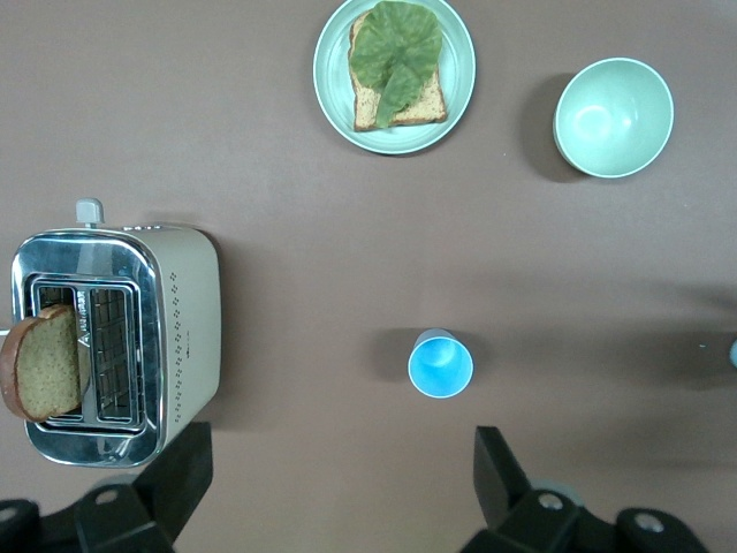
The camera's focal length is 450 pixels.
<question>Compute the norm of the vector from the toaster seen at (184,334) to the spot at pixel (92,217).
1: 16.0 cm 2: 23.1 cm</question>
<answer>1</answer>
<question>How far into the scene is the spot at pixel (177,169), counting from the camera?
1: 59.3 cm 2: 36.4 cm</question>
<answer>1</answer>
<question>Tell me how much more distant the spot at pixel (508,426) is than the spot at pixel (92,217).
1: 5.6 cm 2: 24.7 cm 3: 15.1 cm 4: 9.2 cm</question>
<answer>3</answer>
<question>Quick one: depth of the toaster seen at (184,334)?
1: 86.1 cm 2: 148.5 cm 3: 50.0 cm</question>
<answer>3</answer>
